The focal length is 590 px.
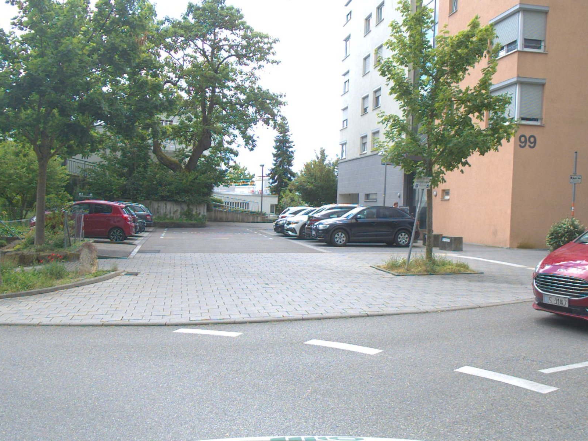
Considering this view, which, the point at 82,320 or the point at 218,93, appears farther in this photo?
the point at 218,93

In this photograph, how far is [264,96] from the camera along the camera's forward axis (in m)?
41.7

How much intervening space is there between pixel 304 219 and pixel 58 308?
1844 cm

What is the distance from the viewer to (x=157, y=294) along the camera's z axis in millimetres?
11347

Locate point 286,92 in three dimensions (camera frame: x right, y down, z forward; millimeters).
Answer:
(-578, -8696, 42380)

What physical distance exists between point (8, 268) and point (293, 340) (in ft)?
28.1

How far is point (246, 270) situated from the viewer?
14780 millimetres

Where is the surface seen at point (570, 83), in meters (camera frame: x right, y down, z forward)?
(11.06, -5.23, 23.86)

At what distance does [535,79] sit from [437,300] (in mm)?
16635

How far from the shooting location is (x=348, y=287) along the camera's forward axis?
11803mm

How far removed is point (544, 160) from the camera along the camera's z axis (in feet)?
77.8

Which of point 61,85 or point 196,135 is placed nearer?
point 61,85

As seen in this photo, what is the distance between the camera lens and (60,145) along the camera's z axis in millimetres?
19668

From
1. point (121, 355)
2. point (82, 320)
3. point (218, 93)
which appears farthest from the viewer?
point (218, 93)

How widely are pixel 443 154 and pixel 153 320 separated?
8.33 meters

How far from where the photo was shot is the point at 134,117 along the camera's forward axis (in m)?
17.4

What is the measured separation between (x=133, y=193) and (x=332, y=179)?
778 inches

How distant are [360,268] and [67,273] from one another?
7.04 meters

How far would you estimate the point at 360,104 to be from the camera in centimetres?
4371

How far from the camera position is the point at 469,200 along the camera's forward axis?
27.0 metres

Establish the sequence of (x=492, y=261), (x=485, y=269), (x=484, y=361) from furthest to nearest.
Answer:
(x=492, y=261), (x=485, y=269), (x=484, y=361)

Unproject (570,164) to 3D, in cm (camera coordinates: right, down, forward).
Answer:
(1112, -216, 2399)

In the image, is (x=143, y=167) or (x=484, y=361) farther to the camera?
(x=143, y=167)
